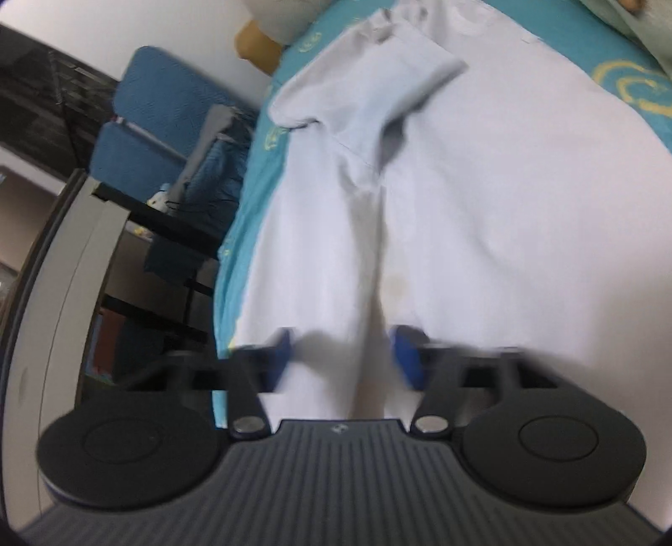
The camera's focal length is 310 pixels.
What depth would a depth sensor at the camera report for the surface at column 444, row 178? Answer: 17.4 cm.
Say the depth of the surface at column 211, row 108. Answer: 107.6 cm.
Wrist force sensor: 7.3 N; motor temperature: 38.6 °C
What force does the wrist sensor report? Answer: 7.3 N
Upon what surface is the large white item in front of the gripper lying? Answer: A turquoise cloth with yellow patterns
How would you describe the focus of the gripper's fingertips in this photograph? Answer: The fingertips of the gripper appear noticeably blurred.
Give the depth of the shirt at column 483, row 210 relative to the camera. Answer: 14.9 cm.
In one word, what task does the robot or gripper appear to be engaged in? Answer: Folding
